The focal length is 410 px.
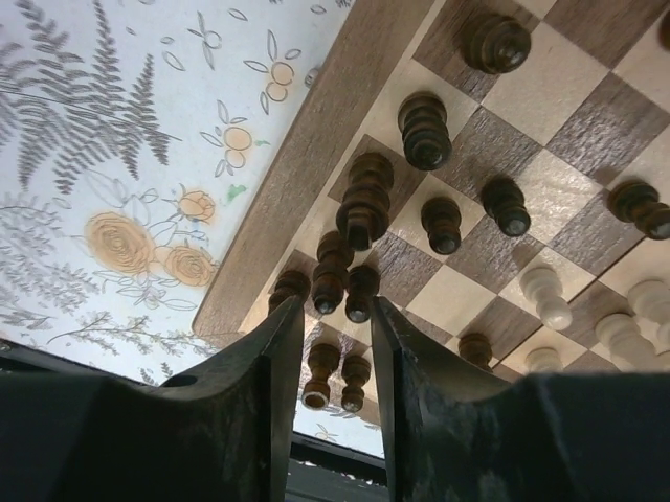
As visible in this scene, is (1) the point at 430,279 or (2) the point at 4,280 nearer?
(1) the point at 430,279

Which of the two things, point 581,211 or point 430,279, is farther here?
point 430,279

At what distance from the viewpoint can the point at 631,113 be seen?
142mm

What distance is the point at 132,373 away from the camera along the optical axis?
285 millimetres

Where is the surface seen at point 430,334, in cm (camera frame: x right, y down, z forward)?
(4.5, 3.9, 20.3)

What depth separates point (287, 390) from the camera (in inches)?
4.47

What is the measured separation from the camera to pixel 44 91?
18.9 cm

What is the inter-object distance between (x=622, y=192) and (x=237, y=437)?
0.522 feet

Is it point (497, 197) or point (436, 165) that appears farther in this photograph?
point (497, 197)

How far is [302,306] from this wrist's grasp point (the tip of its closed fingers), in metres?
0.014

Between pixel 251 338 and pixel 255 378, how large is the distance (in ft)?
0.083

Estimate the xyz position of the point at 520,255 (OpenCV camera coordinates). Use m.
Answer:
(0.078, 0.000, 0.175)

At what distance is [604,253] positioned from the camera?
0.170 m

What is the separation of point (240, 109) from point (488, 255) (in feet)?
0.417

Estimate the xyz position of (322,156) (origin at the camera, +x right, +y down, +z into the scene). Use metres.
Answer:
(-0.007, -0.040, 0.164)

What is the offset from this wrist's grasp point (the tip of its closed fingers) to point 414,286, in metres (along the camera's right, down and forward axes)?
(0.036, -0.005, 0.040)

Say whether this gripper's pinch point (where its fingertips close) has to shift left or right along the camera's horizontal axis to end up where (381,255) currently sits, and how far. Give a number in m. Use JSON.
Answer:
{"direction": "right", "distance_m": 0.021}

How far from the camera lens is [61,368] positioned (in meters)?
0.291

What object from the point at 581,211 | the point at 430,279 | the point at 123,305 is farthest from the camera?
the point at 123,305

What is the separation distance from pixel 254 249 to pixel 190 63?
8.5cm

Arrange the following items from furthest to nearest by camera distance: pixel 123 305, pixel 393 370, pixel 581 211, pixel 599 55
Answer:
1. pixel 123 305
2. pixel 581 211
3. pixel 599 55
4. pixel 393 370

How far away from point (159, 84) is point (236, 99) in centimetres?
3.5

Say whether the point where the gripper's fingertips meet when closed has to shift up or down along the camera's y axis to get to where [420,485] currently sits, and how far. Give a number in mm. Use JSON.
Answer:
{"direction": "down", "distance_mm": 22}

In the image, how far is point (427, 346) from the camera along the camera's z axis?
0.096m

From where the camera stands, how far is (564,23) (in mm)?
131

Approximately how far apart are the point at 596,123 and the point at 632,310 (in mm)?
89

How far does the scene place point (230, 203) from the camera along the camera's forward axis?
0.207 metres
